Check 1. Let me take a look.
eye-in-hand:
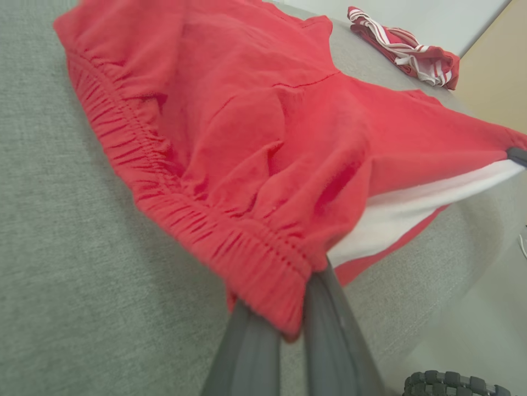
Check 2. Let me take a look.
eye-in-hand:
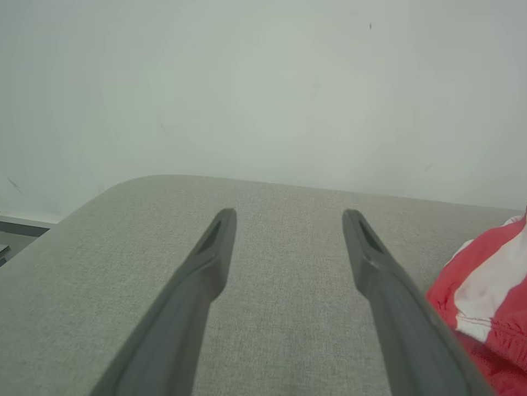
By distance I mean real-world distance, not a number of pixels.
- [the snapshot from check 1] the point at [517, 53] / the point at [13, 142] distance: 57.0 inches
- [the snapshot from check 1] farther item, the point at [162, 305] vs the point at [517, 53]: the point at [517, 53]
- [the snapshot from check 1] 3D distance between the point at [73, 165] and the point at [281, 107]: 4.5 inches
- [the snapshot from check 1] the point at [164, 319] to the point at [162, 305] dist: 0.2 inches
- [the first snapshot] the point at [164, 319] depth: 4.6 inches
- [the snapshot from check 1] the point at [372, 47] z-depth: 17.3 inches
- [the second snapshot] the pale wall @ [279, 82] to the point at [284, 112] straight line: 2.3 inches
